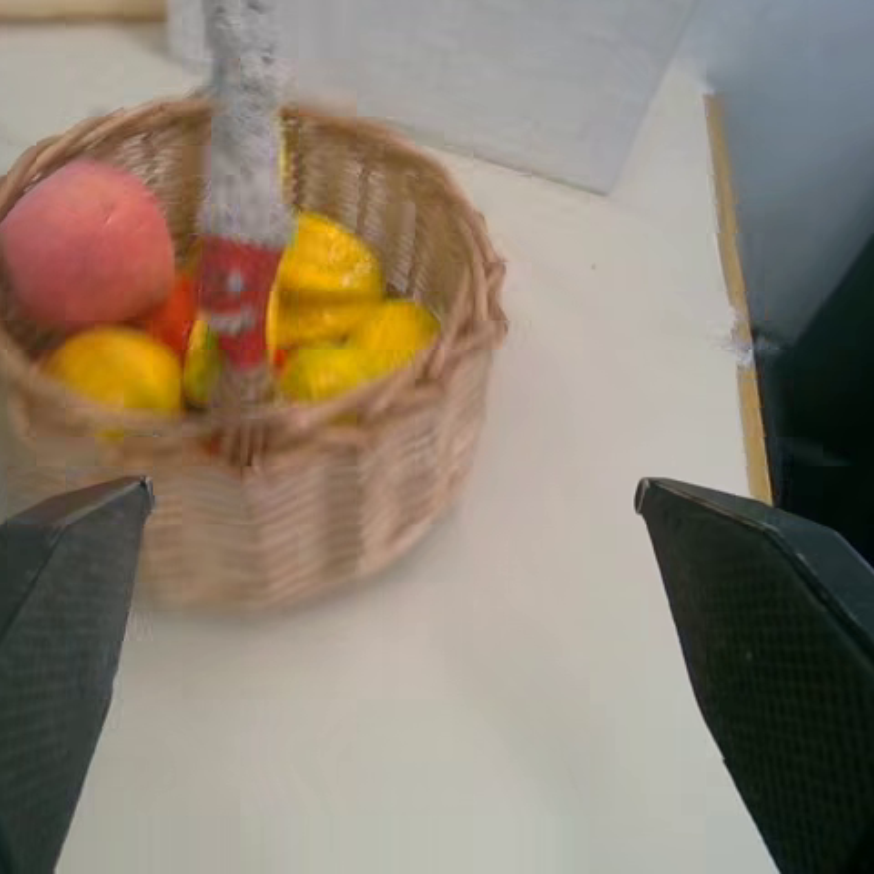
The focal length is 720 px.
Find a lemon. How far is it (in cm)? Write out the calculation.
Position in the image: (111, 365)
Endpoints: (49, 357), (180, 376)
Apparent size = sqrt((180 - 49)**2 + (376 - 357)**2) = 132 px
Real size ~ 4.7 cm
Depth = focal length * real size / apparent size = 720 * 4.7 / 132 = 25.6 cm
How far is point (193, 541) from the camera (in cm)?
21.8
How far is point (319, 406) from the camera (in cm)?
19.0
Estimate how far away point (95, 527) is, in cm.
8.2
